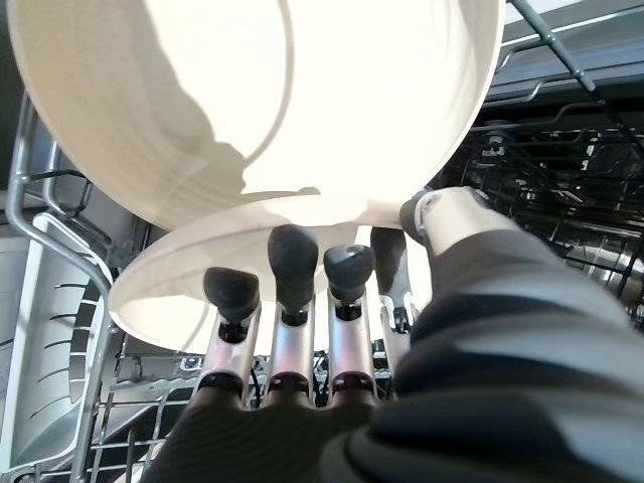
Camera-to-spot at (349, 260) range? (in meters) 0.093
